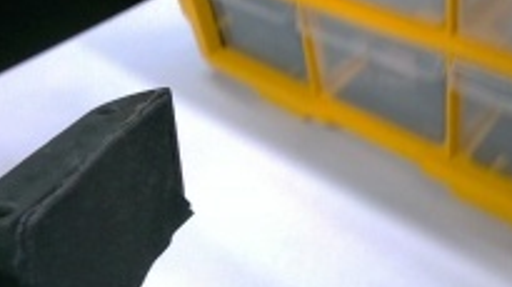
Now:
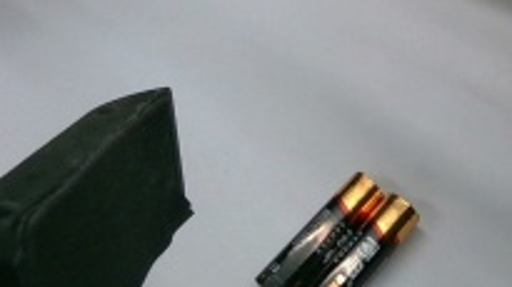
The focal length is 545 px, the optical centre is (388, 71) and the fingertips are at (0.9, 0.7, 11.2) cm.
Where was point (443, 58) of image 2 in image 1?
[358, 264]
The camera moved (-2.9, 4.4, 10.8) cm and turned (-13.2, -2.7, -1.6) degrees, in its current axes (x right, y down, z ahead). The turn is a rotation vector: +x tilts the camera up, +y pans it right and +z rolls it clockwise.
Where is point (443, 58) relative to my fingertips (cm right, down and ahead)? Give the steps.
In image 1: (358, 264)
Lens distortion: small
Without the rotation = (358, 264) rotated by (13.2, 2.7, 1.6) degrees = (381, 130)
Shift in y = 130 - 58 = 72 px
Pixels from centre = 130 - 71 = 59 px
Depth = (focal length * move down - pixels from centre * move ahead) / shift = (545 * 4.4 - 59 * 10.8) / 72 = (2398 - 637.2) / 72 = 1760.8 / 72 = 24.5 cm
Right of the camera = (x - centre x) * depth / focal length = (443 - 388) * 24.5 / 545 = 2.5 cm
Down from the camera = (y - centre y) * depth / focal length = (58 - 71) * 24.5 / 545 = -0.6 cm
From the fingertips = (right, down, depth) - fingertips = (2.5, -0.6, 24.5) - (0.9, 0.7, 11.2) = (1.6, -1.3, 13.3) cm
Between the fingers? no
